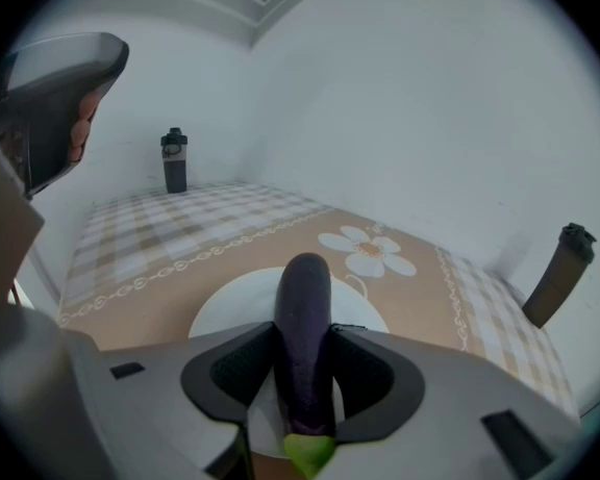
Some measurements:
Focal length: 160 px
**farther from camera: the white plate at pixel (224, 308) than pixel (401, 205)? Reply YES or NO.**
NO

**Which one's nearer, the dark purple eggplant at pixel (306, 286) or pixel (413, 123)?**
The dark purple eggplant at pixel (306, 286)

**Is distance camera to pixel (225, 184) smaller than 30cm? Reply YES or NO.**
NO

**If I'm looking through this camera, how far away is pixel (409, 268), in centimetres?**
24.4cm

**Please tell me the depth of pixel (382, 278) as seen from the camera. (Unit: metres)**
0.209m

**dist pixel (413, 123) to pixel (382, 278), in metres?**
0.416m

